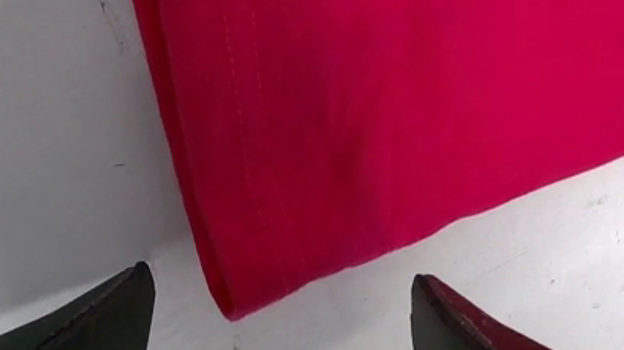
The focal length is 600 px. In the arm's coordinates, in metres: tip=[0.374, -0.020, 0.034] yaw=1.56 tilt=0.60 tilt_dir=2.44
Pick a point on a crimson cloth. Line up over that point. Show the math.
Crimson cloth: at (400, 34)
Going straight down, the gripper lands at: (258, 255)
Offset right in the picture: about 0.042 m
Offset up in the picture: about 0.055 m
Picture right, in the arm's axes = (cos(yaw), sin(yaw)) = (cos(1.56), sin(1.56)) = (0.011, 1.000)
Picture up, in the arm's axes = (-sin(yaw), cos(yaw)) = (-1.000, 0.011)
Move = offset right * picture right + offset up * picture up = 0.042 * (0.011, 1.000) + 0.055 * (-1.000, 0.011) = (-0.055, 0.043) m
Target = tip + move = (0.374, -0.020) + (-0.055, 0.043) = (0.319, 0.023) m
Distance to move = sqrt((-0.055)^2 + 0.043^2) = 0.070 m
Already lined up (within 0.02 m)? 0.070 >= 0.02, so no
